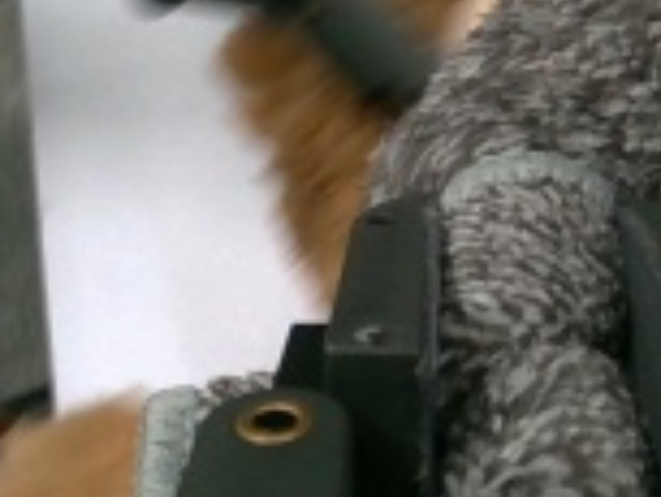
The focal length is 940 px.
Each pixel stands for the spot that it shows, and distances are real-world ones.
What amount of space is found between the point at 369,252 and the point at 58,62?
306mm

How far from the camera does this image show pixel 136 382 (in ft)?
0.901

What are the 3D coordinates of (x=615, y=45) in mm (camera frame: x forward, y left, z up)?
(123, -39, 28)

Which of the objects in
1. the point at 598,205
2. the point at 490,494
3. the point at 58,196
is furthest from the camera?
the point at 58,196

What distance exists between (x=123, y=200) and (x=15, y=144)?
1125 mm

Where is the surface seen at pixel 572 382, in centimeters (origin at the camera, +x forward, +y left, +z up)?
(8.3, -2.2, -1.2)

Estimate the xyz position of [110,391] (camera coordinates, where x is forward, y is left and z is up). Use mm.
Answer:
(275, 61, -40)

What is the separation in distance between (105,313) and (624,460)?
0.762ft

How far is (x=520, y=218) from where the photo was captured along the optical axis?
9.7cm

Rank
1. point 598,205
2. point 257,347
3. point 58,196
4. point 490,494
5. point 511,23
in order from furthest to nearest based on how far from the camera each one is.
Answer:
1. point 58,196
2. point 257,347
3. point 511,23
4. point 598,205
5. point 490,494

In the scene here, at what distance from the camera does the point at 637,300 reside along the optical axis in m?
0.090

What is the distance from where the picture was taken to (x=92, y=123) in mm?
344

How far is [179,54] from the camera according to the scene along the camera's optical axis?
356 millimetres

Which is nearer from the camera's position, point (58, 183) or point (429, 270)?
point (429, 270)

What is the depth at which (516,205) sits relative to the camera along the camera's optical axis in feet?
0.328

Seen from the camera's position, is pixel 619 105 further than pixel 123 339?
No

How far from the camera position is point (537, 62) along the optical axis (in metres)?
0.122

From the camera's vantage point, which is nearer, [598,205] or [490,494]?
[490,494]

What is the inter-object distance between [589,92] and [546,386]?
0.050 meters

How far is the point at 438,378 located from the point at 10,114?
142.1cm

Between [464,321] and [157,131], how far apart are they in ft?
0.849

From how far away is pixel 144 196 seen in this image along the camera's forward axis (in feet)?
1.037

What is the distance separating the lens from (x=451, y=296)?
92 mm
